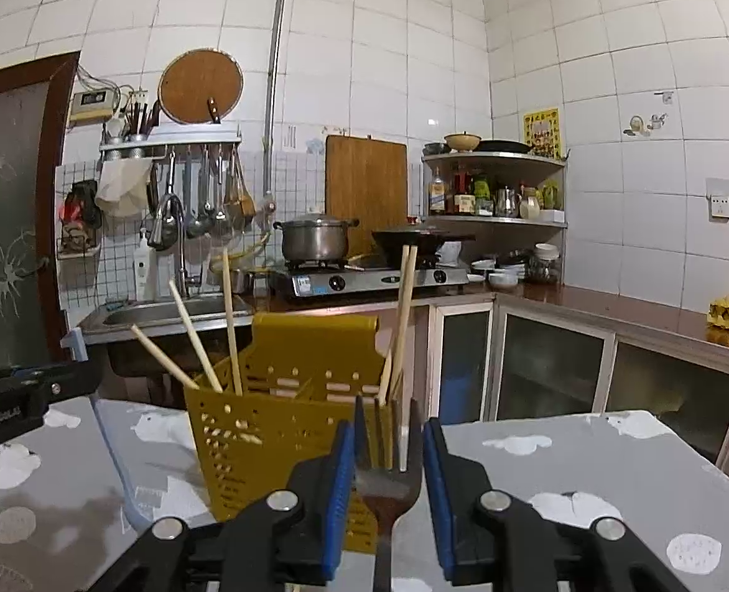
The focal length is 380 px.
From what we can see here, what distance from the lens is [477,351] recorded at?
150.6 cm

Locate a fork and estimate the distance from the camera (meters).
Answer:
(385, 481), 0.106 meters

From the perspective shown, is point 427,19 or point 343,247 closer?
point 343,247

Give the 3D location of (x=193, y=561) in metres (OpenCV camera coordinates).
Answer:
(-0.037, 0.053, 0.059)

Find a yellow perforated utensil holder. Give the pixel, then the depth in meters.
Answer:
(286, 418), 0.236 meters

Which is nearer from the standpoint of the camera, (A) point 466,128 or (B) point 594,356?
(B) point 594,356

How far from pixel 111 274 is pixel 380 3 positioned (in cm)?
192.7

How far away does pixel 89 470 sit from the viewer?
30.5cm

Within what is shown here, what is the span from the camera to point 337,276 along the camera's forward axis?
125.6 cm

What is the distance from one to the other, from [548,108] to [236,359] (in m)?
2.106

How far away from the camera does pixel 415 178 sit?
193.6cm

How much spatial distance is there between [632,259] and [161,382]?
2.135 metres

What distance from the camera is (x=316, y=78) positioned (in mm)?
1614

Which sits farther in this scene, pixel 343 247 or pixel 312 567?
pixel 343 247

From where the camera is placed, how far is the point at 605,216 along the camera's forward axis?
154.0 cm

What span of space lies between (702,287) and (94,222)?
7.977ft

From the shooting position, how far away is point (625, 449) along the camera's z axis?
0.339 meters

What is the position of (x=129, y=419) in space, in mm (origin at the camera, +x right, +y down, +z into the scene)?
(-312, 154, 417)

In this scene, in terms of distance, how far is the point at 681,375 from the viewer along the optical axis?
32.73 inches
